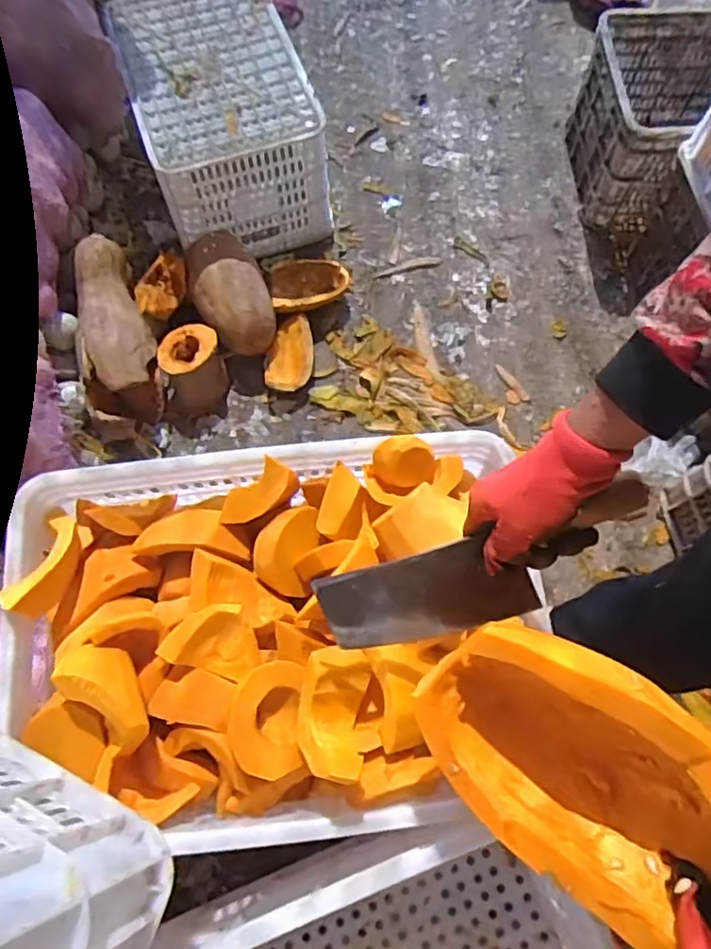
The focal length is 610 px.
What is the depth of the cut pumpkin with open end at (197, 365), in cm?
120.7
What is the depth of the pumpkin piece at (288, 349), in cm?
125.7
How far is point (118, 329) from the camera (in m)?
1.090
